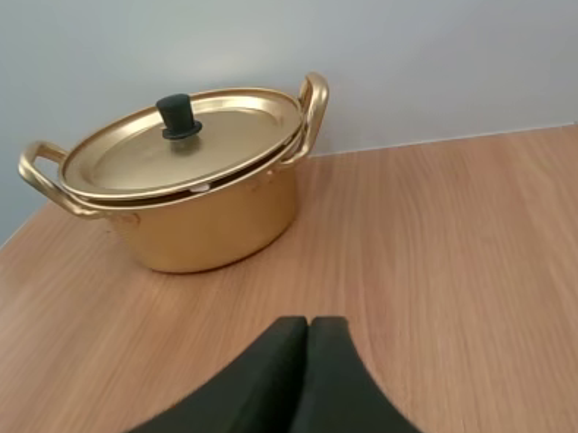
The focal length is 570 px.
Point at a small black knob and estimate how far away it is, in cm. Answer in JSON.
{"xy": [176, 119], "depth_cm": 38.6}
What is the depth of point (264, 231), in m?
0.388
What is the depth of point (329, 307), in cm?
33.6
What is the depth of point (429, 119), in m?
0.487
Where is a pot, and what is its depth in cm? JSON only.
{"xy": [201, 230], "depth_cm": 36.0}
